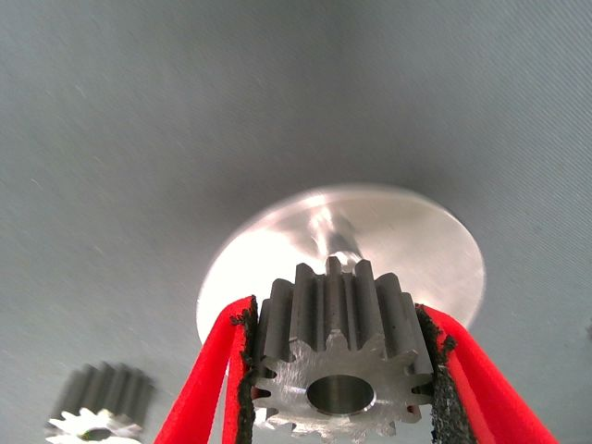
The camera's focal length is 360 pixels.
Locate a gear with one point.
(338, 347)
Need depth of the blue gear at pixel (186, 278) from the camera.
There isn't a blue gear in this view.
